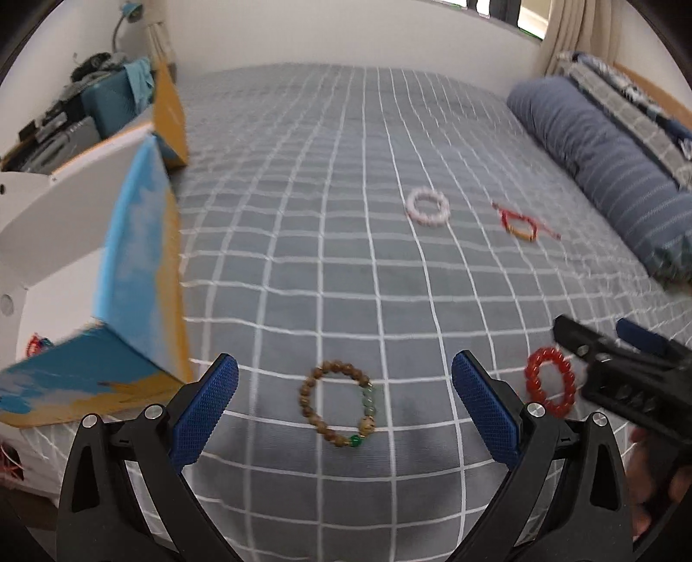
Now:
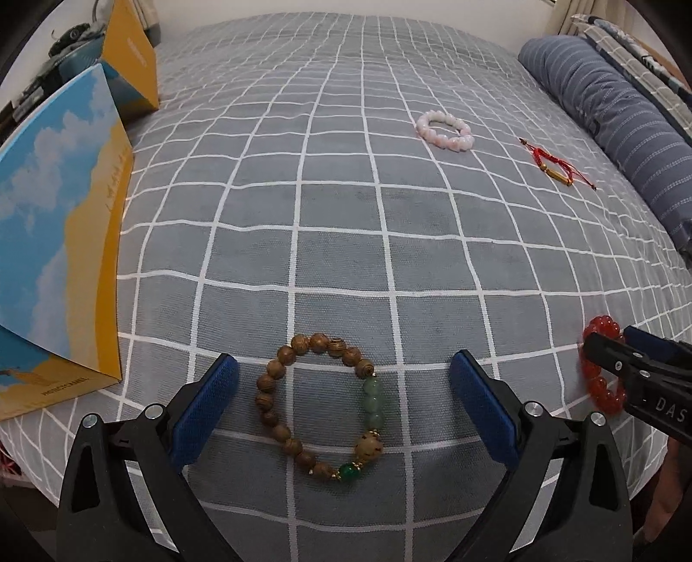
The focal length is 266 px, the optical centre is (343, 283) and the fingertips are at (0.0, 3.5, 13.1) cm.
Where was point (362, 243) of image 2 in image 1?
[363, 304]
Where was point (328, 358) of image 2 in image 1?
[342, 375]
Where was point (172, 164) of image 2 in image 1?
[220, 234]
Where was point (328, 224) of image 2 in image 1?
[341, 290]
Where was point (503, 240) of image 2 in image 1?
[462, 296]
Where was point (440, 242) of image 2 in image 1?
[414, 303]
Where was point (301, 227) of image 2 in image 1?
[323, 292]
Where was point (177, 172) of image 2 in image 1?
[227, 242]
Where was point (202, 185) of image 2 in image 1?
[249, 257]
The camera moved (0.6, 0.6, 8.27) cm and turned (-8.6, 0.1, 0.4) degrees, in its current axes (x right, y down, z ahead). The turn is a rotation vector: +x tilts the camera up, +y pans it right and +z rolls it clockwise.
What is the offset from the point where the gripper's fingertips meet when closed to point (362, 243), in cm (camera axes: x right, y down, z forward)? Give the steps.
Same point in image 1: (363, 304)
Lens distortion: small
Without the rotation = (363, 304) rotated by (8.6, -0.1, -0.4) degrees = (363, 264)
Disparity in y = 264 - 243 = 21 px
Pixels from centre = 264 - 283 = -19 px
Depth = (focal length * move down - pixels from centre * move ahead) / disparity = (266 * 0.6 - (-19) * 8.27) / 21 = (159.6 - (-157.13)) / 21 = 316.73 / 21 = 15.1 cm
Right of the camera = (x - centre x) * depth / focal length = (362 - 343) * 15.1 / 266 = 1.1 cm
Down from the camera = (y - centre y) * depth / focal length = (243 - 283) * 15.1 / 266 = -2.3 cm
Offset = (right, down, depth) - fingertips = (1.1, -2.3, 15.1) - (0.0, 3.5, 13.1) = (1.1, -5.8, 2.0) cm
Would closing now pinch that exact spot? no
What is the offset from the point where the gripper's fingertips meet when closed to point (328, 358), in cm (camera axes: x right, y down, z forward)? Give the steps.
Same point in image 1: (342, 375)
Lens distortion: too large to triangulate
Estimated depth: about 11.5 cm
Right of the camera = (x - centre x) * depth / focal length = (328 - 343) * 11.5 / 266 = -0.6 cm
Down from the camera = (y - centre y) * depth / focal length = (358 - 283) * 11.5 / 266 = 3.2 cm
Offset = (right, down, depth) - fingertips = (-0.6, 3.2, 11.5) - (0.0, 3.5, 13.1) = (-0.6, -0.3, -1.6) cm
Would closing now pinch that exact spot? yes
